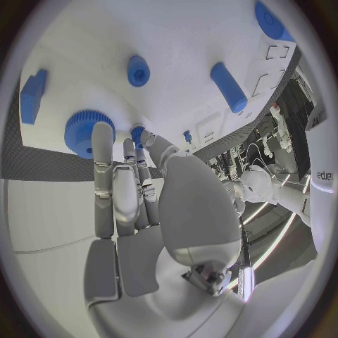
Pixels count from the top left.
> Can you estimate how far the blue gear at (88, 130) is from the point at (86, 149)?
2.2 cm
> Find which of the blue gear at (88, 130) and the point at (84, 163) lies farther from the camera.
The point at (84, 163)
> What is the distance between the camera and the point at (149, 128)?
13.5 cm
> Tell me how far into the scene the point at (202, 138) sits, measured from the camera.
22.4 cm
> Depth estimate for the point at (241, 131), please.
32.2 cm
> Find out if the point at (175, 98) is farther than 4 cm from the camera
Yes
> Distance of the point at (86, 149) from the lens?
8.5 cm
